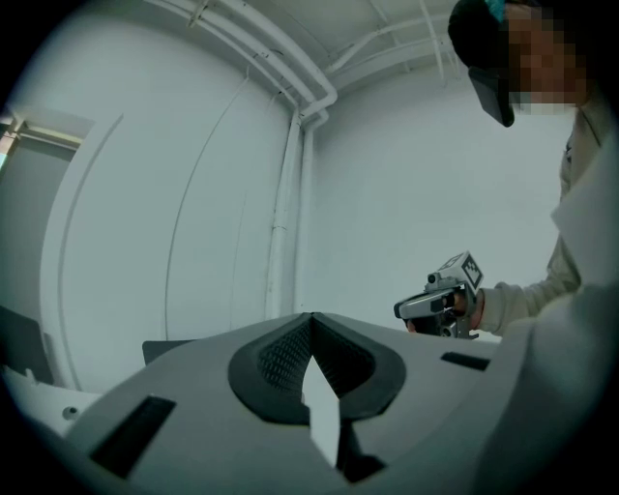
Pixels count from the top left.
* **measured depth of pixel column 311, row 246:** 1.60m
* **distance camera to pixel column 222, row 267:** 0.93m
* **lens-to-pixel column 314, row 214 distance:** 1.69m
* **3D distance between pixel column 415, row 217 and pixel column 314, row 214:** 1.06m
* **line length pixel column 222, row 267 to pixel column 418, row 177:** 1.96m
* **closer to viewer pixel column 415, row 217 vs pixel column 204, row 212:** pixel column 204, row 212
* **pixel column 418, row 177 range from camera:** 1.24m
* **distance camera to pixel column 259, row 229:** 1.23m
